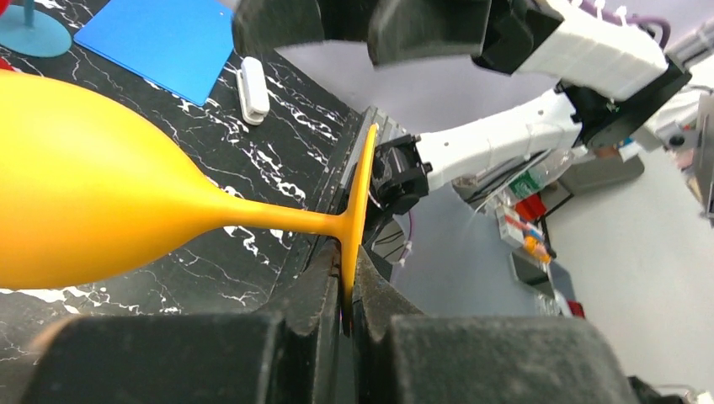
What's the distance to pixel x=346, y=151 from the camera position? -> 64.5 cm
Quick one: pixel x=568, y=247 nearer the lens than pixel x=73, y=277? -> no
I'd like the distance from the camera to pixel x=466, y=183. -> 81.4 cm
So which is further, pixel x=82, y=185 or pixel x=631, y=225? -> pixel x=631, y=225
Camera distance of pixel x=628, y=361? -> 196.1 cm
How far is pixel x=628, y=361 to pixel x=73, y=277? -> 258.3 cm
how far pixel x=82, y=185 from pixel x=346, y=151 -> 55.1 cm
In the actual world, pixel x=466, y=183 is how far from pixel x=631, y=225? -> 222.5 cm
